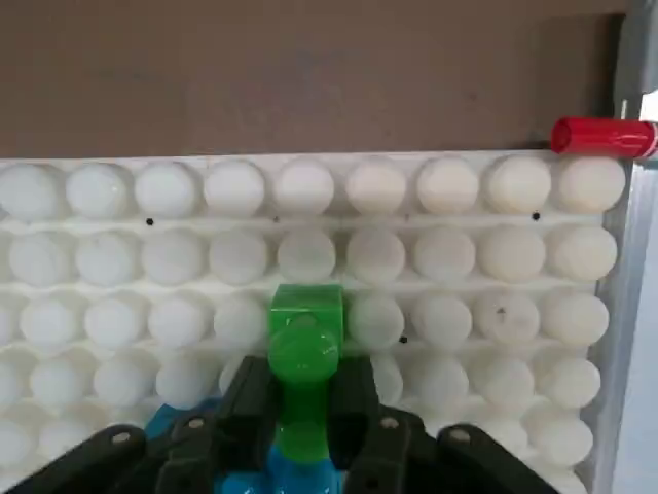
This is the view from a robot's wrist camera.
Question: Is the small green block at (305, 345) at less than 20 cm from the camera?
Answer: yep

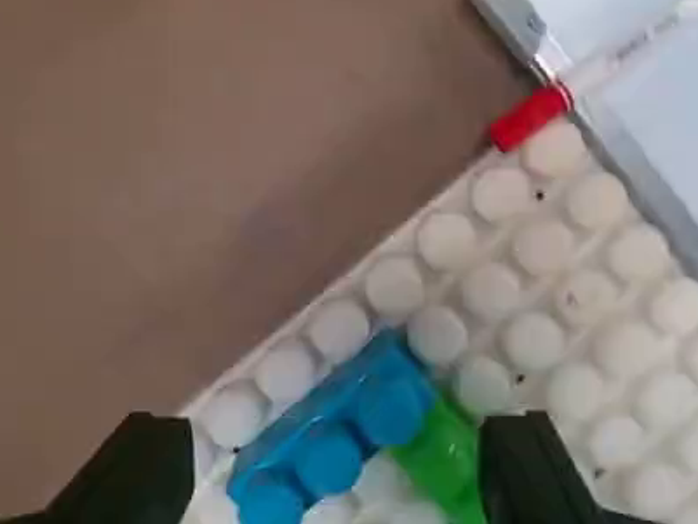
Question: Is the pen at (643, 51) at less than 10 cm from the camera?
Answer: nope

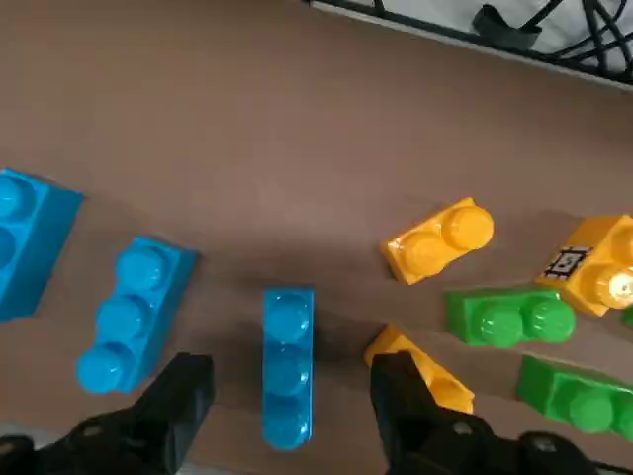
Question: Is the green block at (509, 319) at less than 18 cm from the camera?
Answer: nope

